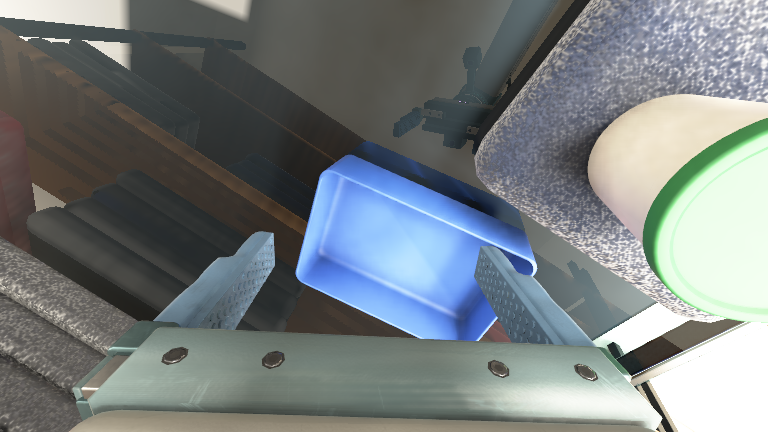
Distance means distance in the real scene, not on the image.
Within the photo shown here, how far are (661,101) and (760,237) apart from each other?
90 mm

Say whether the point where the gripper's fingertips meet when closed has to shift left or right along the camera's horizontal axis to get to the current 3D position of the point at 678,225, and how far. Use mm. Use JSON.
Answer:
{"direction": "right", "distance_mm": 116}

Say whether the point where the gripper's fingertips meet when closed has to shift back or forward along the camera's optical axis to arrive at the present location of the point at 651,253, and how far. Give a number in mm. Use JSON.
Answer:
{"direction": "back", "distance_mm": 43}

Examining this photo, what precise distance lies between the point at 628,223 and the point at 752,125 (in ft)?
0.199

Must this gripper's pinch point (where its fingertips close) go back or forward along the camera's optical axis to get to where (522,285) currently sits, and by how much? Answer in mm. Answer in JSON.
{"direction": "back", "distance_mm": 38}

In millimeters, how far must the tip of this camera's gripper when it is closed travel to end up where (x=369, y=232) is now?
170

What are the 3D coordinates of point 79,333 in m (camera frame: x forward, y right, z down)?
(0.465, -0.479, 0.185)

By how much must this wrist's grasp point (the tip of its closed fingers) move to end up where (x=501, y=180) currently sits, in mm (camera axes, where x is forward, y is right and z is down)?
(55, 90, -48)

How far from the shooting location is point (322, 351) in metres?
0.068

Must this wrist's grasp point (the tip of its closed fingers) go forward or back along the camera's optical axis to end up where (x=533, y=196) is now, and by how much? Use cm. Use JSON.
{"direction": "forward", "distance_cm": 5.3}

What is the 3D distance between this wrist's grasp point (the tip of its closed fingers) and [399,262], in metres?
0.182

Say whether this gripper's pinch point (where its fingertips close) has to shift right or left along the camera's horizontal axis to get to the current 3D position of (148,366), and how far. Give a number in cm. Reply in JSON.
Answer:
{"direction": "left", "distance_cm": 4.5}

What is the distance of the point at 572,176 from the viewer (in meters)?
0.200

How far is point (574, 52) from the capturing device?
179mm

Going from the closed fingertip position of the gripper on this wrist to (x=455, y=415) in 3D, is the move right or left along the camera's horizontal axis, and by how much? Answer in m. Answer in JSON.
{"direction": "right", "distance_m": 0.017}

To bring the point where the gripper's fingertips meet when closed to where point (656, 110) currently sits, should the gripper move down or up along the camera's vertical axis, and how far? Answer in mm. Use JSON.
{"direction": "up", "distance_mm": 77}

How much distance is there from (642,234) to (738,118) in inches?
2.10

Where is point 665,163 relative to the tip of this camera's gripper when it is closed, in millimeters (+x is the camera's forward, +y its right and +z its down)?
(-39, 121, -44)

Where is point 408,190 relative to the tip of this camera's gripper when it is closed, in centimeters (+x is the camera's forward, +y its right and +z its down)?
(10.6, 2.6, -4.5)

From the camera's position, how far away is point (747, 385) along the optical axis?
1.263 metres
